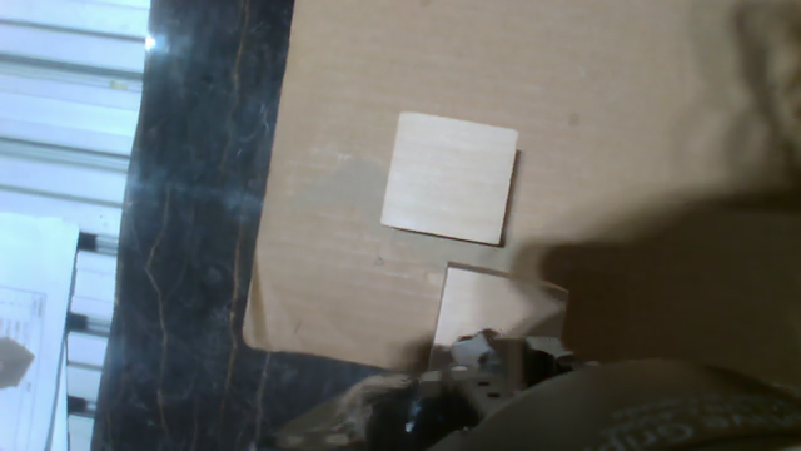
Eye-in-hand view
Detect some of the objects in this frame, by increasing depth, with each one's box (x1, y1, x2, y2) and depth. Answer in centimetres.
1. brown cardboard sheet: [244, 0, 801, 381], 27.7 cm
2. white paper sheet: [0, 213, 79, 451], 31.3 cm

